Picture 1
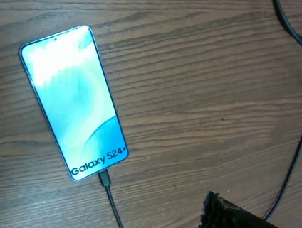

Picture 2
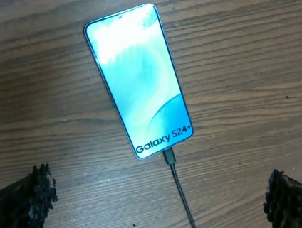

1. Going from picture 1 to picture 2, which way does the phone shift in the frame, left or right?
Right.
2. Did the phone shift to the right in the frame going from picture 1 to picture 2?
Yes.
